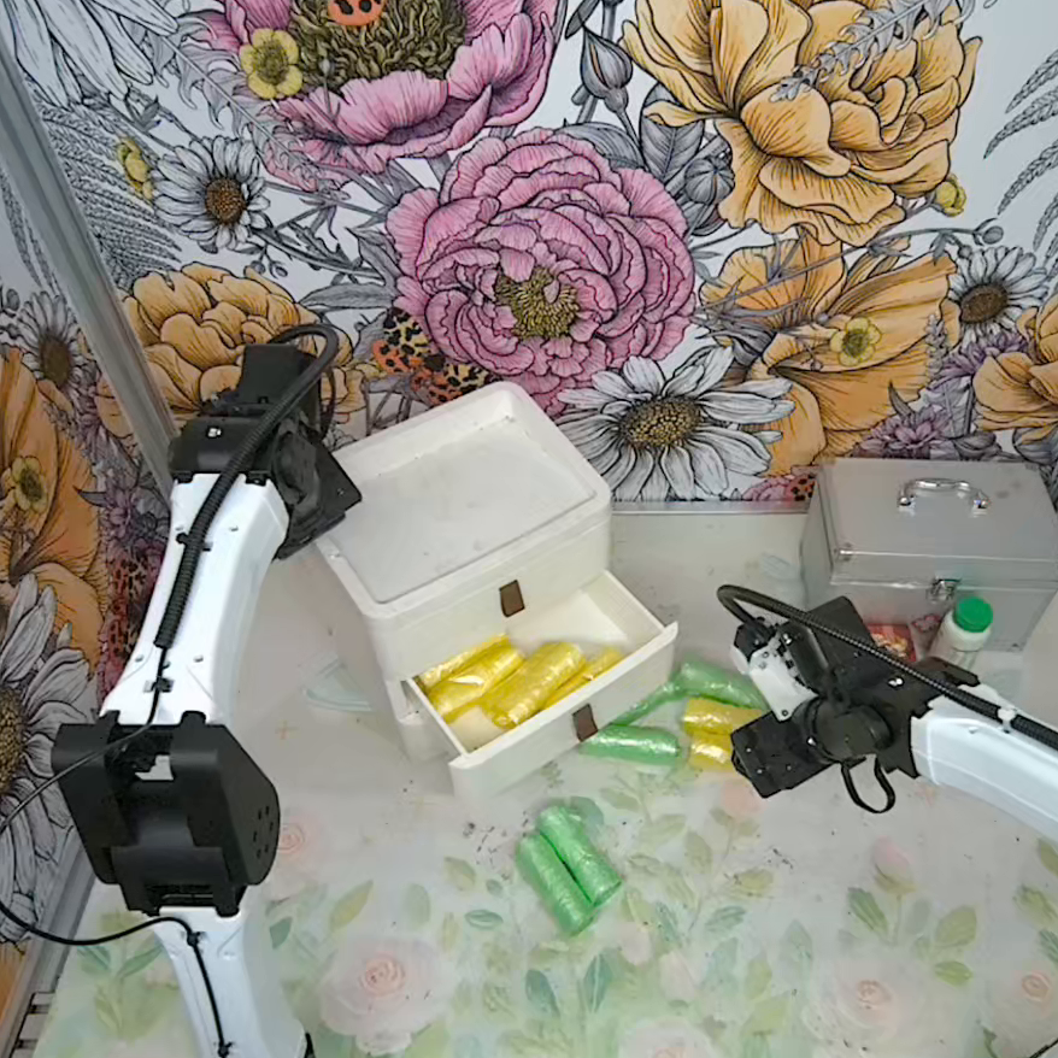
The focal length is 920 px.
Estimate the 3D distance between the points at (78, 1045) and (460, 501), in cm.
59.8
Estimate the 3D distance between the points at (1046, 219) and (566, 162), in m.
0.51
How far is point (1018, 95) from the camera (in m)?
0.88
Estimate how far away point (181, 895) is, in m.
0.56
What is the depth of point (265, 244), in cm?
98.5
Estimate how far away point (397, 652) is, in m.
0.85
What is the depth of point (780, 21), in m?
0.83
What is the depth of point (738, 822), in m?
0.95
